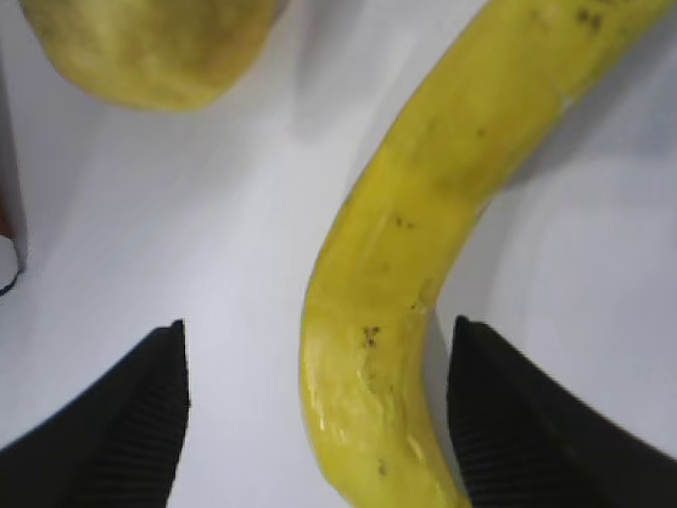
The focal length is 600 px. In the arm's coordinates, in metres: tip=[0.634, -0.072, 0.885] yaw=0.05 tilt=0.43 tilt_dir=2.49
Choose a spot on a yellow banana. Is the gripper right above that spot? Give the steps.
Yellow banana: pixel (543, 40)
Where the gripper would land: (353, 316)
Offset right in the picture ≈ 0.041 m
Offset up in the picture ≈ 0.065 m
Picture right, in the arm's axes = (cos(yaw), sin(yaw)) = (cos(0.05), sin(0.05)) = (0.999, 0.050)
Picture up, in the arm's axes = (-sin(yaw), cos(yaw)) = (-0.050, 0.999)
Move = offset right · picture right + offset up · picture up = 0.041 · (0.999, 0.050) + 0.065 · (-0.050, 0.999) = (0.038, 0.067) m
Target = tip + move = (0.634, -0.072) + (0.038, 0.067) = (0.672, -0.005) m
Distance to move = √(0.038² + 0.067²) = 0.077 m
Lined up (within 0.02 m)? 0.077 ≥ 0.02, so no
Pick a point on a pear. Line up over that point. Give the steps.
Pear: pixel (149, 37)
Where the gripper would land: (353, 316)
Offset right in the picture ≈ -0.044 m
Offset up in the picture ≈ 0.067 m
Picture right, in the arm's axes = (cos(yaw), sin(yaw)) = (cos(0.05), sin(0.05)) = (0.999, 0.050)
Picture up, in the arm's axes = (-sin(yaw), cos(yaw)) = (-0.050, 0.999)
Move = offset right · picture right + offset up · picture up = -0.044 · (0.999, 0.050) + 0.067 · (-0.050, 0.999) = (-0.047, 0.065) m
Target = tip + move = (0.634, -0.072) + (-0.047, 0.065) = (0.587, -0.007) m
Distance to move = √((-0.047)² + 0.065²) = 0.080 m
Lined up before moving (within 0.02 m)? 0.080 ≥ 0.02, so no
